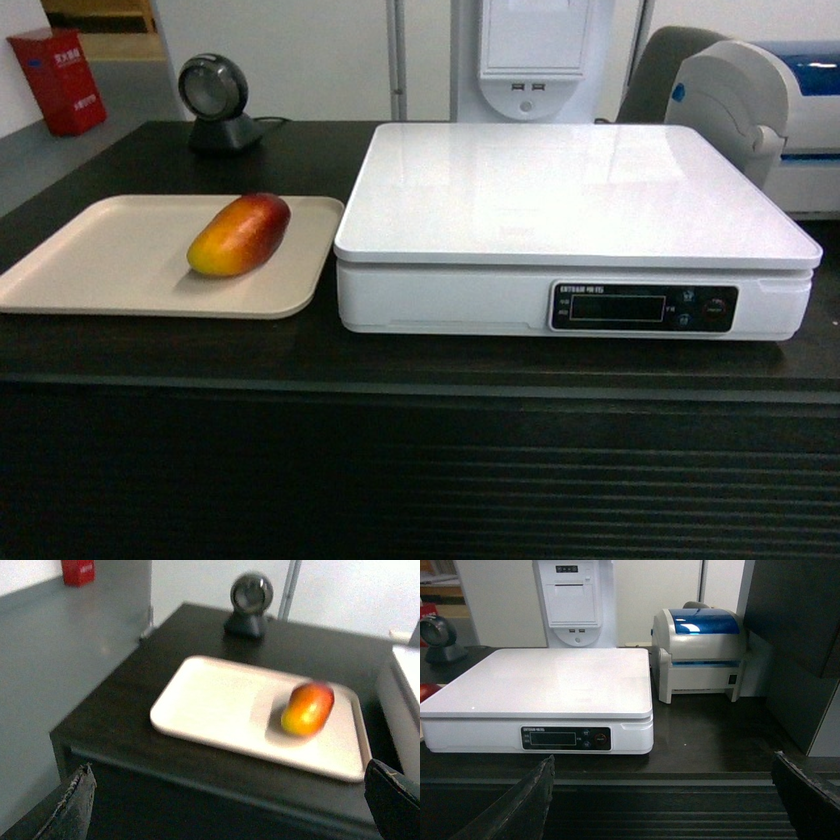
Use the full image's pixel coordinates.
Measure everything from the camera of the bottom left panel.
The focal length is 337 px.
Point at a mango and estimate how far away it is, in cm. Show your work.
Position in the image: (308, 710)
Edge pixels: (288, 700), (327, 720)
Apparent span = √((327 - 288)² + (720 - 700)²) = 44 px
True span ≈ 5.8 cm
Distance from the camera = focal length · true span / apparent span = 337 · 5.8 / 44 = 44.4 cm
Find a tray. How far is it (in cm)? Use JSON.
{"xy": [215, 700], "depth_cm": 53.1}
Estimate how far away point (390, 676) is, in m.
0.518
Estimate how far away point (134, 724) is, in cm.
47.0
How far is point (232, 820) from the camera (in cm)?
41.9
